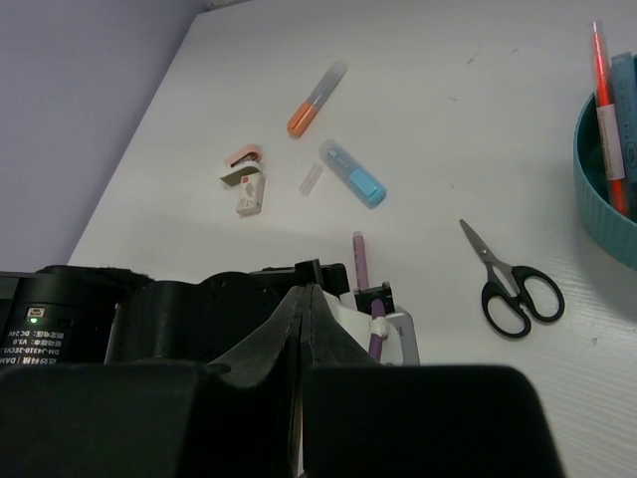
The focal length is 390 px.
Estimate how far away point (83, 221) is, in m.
0.772
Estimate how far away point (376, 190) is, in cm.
41.3
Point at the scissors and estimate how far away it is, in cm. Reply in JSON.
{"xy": [516, 276], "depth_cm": 32.1}
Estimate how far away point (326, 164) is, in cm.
48.2
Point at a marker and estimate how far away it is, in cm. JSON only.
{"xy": [302, 119], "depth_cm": 51.5}
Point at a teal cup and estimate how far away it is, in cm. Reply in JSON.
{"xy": [613, 231], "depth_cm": 24.1}
